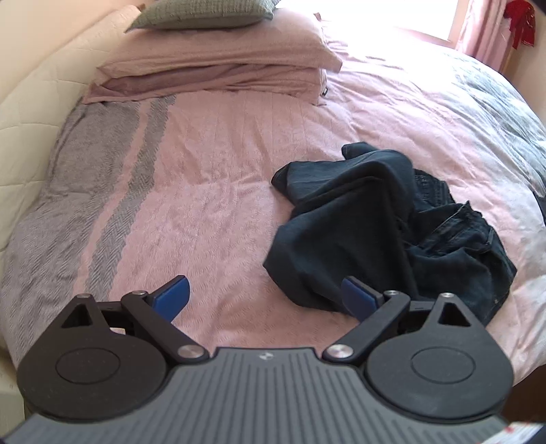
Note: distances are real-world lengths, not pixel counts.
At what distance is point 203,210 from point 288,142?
23.0 cm

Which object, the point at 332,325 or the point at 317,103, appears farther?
the point at 317,103

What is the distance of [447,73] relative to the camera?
0.767 meters

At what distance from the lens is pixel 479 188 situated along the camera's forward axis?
1.558 ft

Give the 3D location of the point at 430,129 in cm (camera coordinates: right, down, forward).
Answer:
(42.9, -25.3, 55.3)

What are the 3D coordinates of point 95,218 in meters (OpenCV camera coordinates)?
(-0.363, -0.012, 0.443)

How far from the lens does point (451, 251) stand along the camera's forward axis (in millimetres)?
364

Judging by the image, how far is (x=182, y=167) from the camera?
0.502 metres

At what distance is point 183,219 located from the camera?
0.442 meters

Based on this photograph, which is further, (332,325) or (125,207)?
(125,207)

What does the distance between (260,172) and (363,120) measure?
0.309m

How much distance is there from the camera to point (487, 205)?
449mm

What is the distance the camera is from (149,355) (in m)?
0.057

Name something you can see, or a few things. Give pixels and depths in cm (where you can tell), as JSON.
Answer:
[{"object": "dark pants", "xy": [375, 218], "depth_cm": 32.1}, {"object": "pink bedspread", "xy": [238, 164], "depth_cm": 50.7}, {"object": "pink curtain", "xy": [478, 27]}, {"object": "grey-green cushion", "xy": [201, 13], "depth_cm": 48.5}]

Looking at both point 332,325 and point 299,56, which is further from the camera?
point 299,56

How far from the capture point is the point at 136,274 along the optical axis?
14.96 inches

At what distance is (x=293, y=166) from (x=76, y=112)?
70.0 cm

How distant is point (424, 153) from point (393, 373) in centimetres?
61.3
